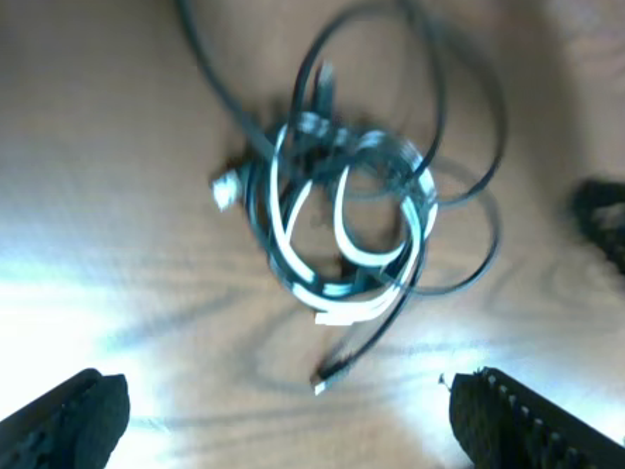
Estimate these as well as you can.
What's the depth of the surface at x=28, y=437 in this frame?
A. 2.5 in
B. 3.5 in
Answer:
A.
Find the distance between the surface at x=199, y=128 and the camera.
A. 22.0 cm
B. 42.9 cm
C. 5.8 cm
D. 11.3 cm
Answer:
A.
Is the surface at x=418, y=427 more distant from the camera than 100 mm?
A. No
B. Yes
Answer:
B.
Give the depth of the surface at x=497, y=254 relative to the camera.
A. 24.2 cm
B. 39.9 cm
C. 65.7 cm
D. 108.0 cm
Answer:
B.
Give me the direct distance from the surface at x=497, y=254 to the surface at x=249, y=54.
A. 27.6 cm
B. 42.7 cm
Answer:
A.
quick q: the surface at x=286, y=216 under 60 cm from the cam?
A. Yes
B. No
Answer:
A.
